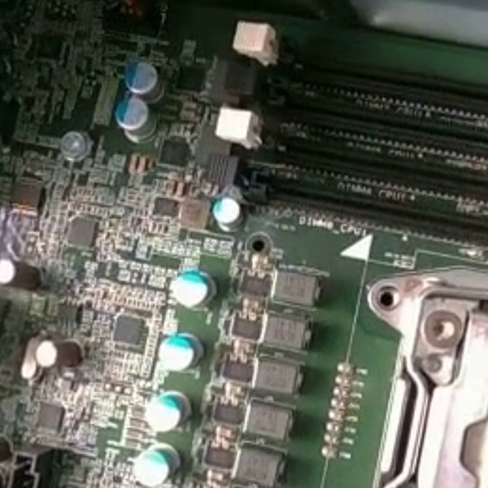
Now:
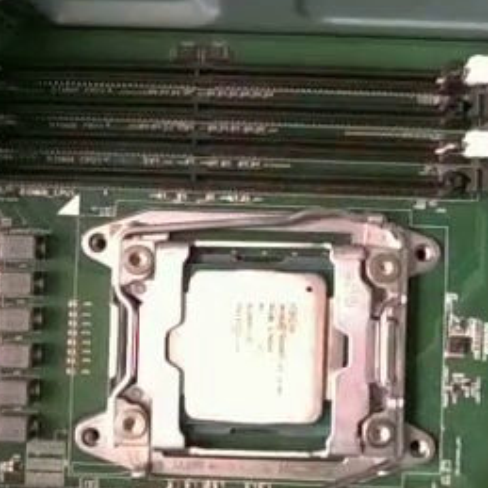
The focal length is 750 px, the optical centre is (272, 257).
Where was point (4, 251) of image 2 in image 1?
[276, 290]
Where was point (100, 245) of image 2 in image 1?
[388, 302]
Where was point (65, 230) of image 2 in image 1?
[346, 276]
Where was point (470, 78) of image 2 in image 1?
out of view
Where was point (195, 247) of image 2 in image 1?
out of view
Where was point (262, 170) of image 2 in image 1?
out of view
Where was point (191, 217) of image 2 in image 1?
out of view
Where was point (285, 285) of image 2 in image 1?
out of view
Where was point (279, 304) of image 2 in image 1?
out of view
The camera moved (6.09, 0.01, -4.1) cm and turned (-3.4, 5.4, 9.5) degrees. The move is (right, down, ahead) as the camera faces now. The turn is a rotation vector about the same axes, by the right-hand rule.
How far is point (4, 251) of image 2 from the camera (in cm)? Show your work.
Match in image 1: (276, 290)
Lens distortion: small
With the camera's turn undone = (276, 290) rotated by (3.4, -5.4, -9.5) degrees = (207, 250)
Shift in x = 207 − 4 = 203 px
Pixels from centre = 207 − 272 = -65 px
Depth = (focal length × move right − pixels from centre × move ahead) ÷ shift = (750 × 6.09 − (-65) × (-4.1)) ÷ 203 = (4567.5 − 266.5) ÷ 203 = 4301 ÷ 203 = 21.2 cm
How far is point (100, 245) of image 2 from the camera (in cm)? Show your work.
Match in image 1: (388, 302)
Lens distortion: small
With the camera's turn undone = (388, 302) rotated by (3.4, -5.4, -9.5) degrees = (319, 244)
Shift in x = 319 − 100 = 219 px
Pixels from centre = 319 − 272 = 47 px
Depth = (focal length × move right − pixels from centre × move ahead) ÷ shift = (750 × 6.09 − 47 × (-4.1)) ÷ 219 = (4567.5 − (-192.7)) ÷ 219 = 4760.2 ÷ 219 = 21.7 cm
